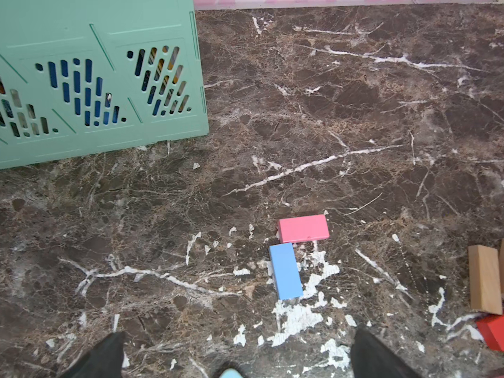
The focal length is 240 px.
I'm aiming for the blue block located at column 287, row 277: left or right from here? Right
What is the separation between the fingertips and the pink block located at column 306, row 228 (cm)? 22.4 centimeters
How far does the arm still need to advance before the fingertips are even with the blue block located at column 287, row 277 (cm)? 15.6 centimeters
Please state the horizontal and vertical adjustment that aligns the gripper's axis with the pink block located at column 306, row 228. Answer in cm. Right 8.6 centimeters / down 6.7 centimeters
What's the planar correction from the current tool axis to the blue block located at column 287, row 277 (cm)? Right 5.8 centimeters / down 10.6 centimeters
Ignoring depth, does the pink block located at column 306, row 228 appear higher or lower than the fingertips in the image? Higher
